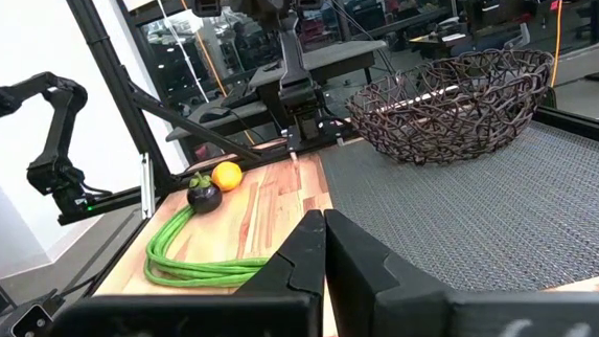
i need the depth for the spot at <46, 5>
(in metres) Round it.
2.71 m.
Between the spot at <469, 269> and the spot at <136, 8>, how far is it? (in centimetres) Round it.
406 cm.
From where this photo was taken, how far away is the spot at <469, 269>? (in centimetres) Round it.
32 cm.
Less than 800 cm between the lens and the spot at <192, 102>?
Yes.
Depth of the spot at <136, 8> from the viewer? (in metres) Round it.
3.47 m.
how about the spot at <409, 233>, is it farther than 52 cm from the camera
No.
